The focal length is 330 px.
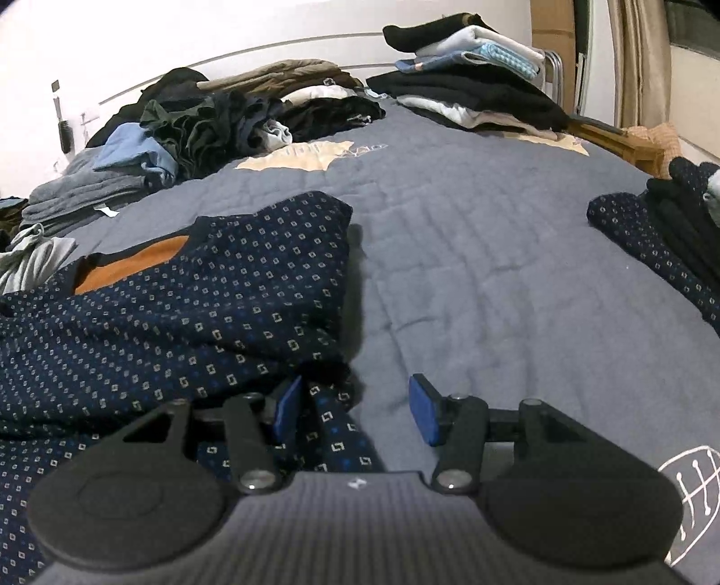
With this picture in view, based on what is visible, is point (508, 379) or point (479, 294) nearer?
point (508, 379)

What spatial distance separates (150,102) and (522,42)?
68.15 inches

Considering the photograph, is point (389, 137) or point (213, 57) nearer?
point (389, 137)

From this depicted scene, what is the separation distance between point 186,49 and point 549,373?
1671 millimetres

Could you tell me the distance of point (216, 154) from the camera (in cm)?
54.0

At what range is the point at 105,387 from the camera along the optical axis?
151 mm

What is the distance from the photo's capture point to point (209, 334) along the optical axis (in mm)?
162

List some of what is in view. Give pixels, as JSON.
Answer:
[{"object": "shirt", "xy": [179, 306]}]

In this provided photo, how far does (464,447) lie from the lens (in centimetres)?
6.9

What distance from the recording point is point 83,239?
1.287 feet

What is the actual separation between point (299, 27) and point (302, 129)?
933 mm

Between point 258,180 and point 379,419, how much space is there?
41.8cm

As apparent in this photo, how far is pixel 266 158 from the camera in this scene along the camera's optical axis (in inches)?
22.03

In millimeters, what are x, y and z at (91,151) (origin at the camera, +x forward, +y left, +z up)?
(584, 672, 382)

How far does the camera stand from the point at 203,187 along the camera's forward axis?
47.1 cm

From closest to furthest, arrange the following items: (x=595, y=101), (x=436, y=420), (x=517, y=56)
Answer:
(x=436, y=420), (x=517, y=56), (x=595, y=101)

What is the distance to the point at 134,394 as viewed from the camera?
5.76 inches

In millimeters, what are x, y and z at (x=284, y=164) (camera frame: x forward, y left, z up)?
(514, 119, 229)
